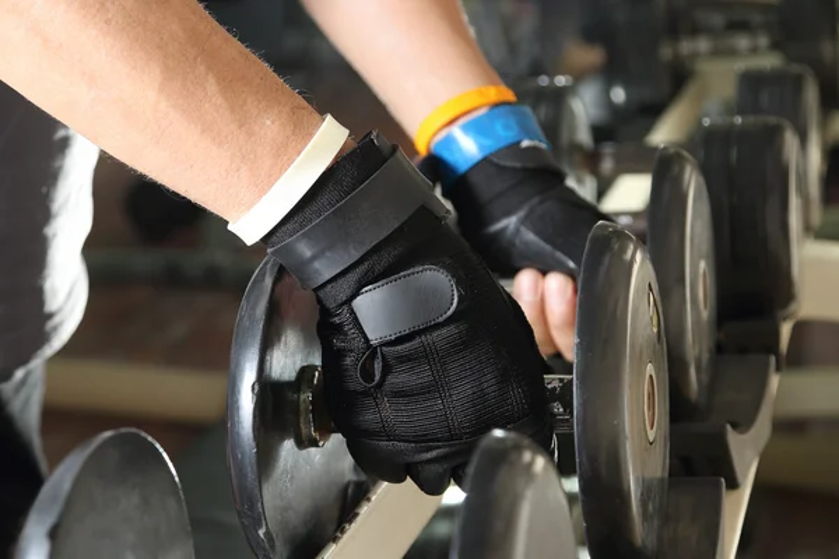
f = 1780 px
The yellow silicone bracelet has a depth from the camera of 106 cm.
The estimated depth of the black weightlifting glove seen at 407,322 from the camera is 89 cm.
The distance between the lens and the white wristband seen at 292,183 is 85 cm.
